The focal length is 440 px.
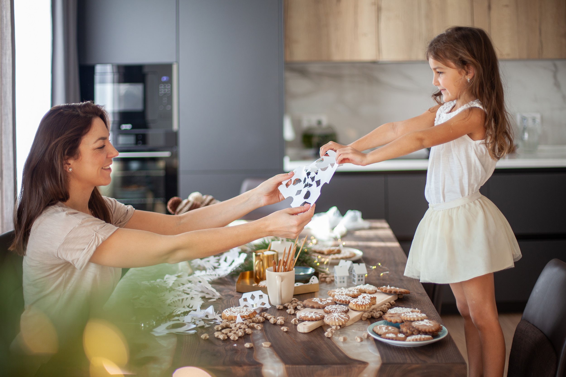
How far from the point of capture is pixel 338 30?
11.5 feet

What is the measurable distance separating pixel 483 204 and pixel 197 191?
2349 mm

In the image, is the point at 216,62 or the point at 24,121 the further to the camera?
the point at 216,62

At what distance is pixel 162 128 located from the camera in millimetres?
3342

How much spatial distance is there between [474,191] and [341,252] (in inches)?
19.4

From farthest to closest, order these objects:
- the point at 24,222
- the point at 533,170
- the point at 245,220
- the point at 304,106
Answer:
1. the point at 304,106
2. the point at 533,170
3. the point at 245,220
4. the point at 24,222

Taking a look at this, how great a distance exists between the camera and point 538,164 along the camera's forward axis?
3.12m

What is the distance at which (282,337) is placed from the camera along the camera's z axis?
912 millimetres

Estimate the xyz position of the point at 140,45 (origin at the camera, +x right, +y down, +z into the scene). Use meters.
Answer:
(-1.07, -1.07, 3.29)

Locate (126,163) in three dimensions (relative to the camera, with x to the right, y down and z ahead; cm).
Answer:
(-118, -19, 332)

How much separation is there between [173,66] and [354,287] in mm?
2633

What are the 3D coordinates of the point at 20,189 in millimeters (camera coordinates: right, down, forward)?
(-673, 3, 1130)

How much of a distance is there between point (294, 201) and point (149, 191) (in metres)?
2.36

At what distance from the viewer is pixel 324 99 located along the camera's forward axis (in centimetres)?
391

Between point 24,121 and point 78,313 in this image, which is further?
point 24,121

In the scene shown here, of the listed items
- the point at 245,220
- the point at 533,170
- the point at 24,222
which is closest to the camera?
the point at 24,222

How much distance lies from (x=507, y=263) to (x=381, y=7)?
2712 millimetres

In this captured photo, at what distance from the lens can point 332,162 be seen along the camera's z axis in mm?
1308

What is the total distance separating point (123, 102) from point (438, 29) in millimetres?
2512

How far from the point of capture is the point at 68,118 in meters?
1.16

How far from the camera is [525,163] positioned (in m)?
3.14

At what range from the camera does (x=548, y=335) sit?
1.04 metres

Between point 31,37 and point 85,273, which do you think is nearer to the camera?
point 85,273
